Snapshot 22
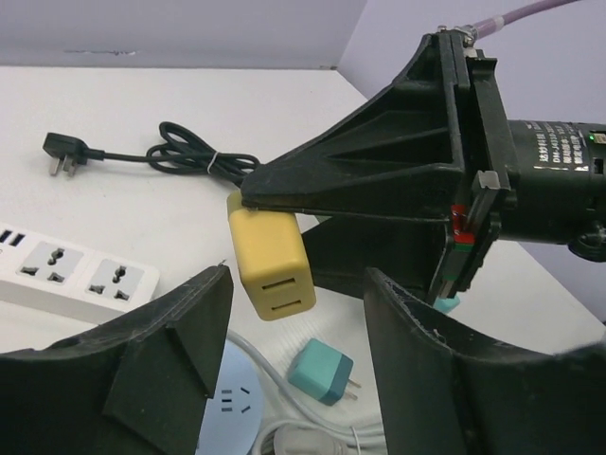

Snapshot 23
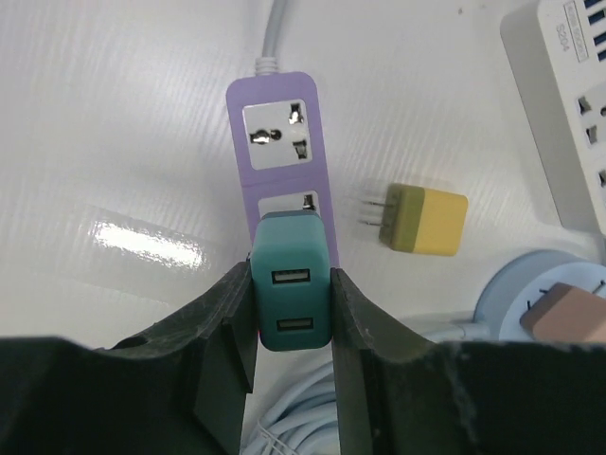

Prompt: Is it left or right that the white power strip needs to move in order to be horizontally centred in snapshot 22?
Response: right

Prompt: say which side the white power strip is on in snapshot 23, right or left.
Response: right

